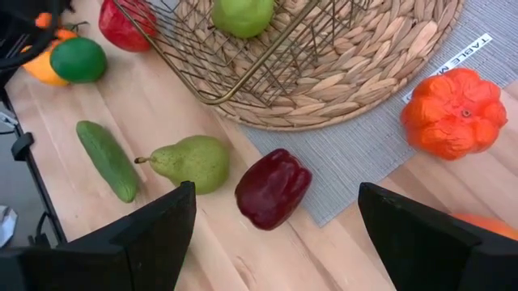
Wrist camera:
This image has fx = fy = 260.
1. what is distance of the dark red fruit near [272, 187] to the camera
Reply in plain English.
The dark red fruit near [272, 187] lies at roughly 26 cm from the camera.
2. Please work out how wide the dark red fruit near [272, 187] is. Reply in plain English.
To fit around the dark red fruit near [272, 187], the fingers should spread 8 cm.
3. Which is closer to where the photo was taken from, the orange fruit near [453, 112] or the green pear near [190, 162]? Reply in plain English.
Of the orange fruit near [453, 112] and the green pear near [190, 162], the shallower in depth is the orange fruit.
